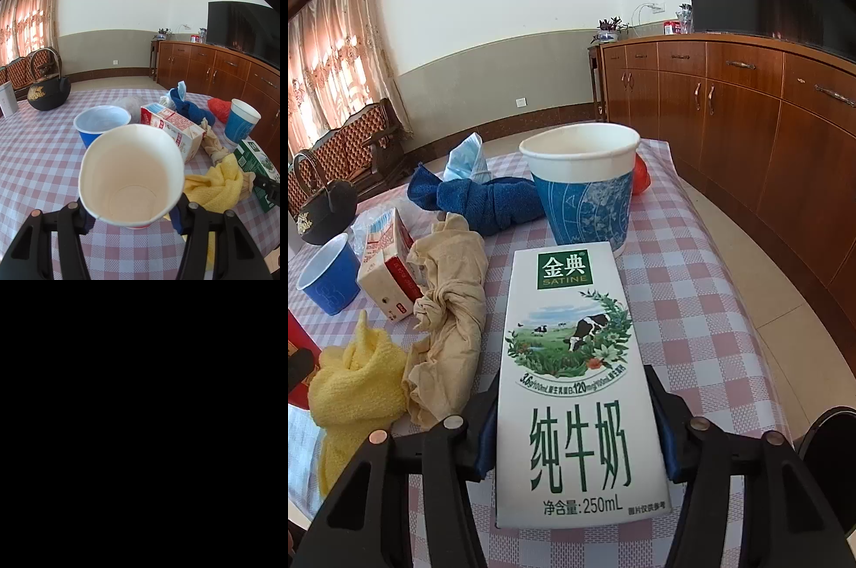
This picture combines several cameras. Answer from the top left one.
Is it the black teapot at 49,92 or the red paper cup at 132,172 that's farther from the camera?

the black teapot

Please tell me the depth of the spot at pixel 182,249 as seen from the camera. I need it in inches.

It's roughly 3.9 in from the lens.

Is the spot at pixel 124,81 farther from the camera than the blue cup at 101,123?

Yes

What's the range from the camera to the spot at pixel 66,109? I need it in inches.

Its depth is about 12.5 in.

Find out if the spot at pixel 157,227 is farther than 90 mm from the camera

Yes

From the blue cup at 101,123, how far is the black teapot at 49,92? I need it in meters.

Estimated: 0.201 m.

